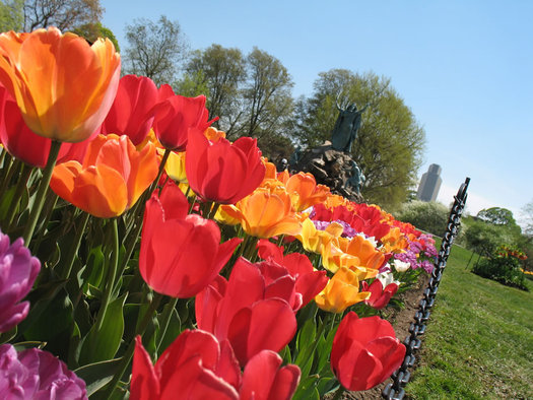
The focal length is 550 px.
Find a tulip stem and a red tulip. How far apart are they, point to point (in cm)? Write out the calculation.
Tulip stem: pixel (110, 275), depth ≈ 40.7 cm
Red tulip: pixel (180, 247), depth ≈ 34.7 cm
Difference in the image plane ≈ 6.6 cm
Depth difference = 40.7 − 34.7 = 6.0 cm
Distance = √(difference in the image plane² + depth difference²) = √(6.6² + 6.0²) = 8.9 cm
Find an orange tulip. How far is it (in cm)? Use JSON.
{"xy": [107, 176], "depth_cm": 40.5}
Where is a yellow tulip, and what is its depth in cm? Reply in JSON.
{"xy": [265, 213], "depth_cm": 59.2}
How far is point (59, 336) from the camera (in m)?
0.45
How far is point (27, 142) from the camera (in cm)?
43.5
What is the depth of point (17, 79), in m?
0.36
